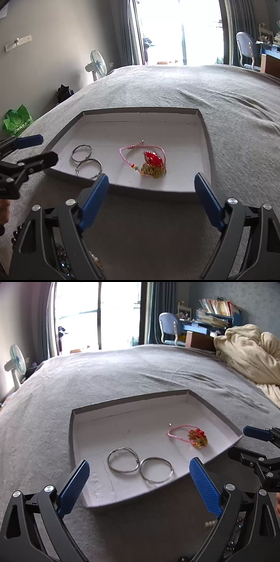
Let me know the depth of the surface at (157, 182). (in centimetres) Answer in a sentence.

It's roughly 17.8 centimetres from the lens.

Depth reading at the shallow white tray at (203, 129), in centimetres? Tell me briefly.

21.2 centimetres from the camera.

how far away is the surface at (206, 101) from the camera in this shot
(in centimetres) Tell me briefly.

About 34.3 centimetres.

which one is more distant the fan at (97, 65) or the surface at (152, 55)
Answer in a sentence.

The surface at (152, 55) is the farther one.

